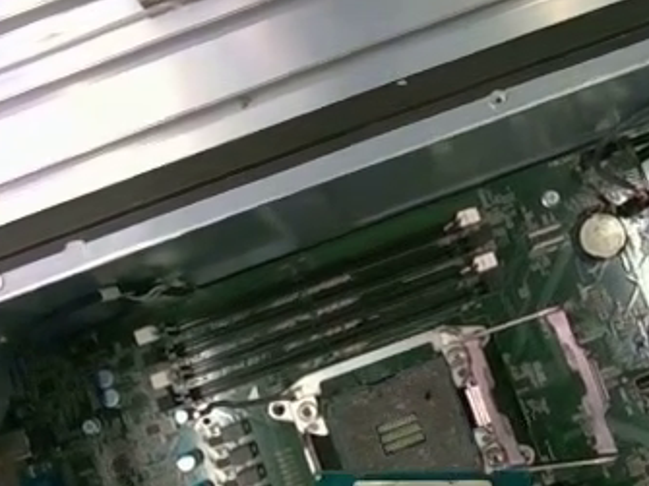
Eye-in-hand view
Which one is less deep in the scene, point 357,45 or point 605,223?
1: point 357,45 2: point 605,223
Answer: 2
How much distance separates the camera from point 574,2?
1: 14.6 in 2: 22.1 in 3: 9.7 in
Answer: 1
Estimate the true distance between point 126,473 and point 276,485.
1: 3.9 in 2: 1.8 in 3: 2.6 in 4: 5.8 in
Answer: 3
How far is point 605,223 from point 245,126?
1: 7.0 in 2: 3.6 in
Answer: 1
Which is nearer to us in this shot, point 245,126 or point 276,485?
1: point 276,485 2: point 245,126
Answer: 1
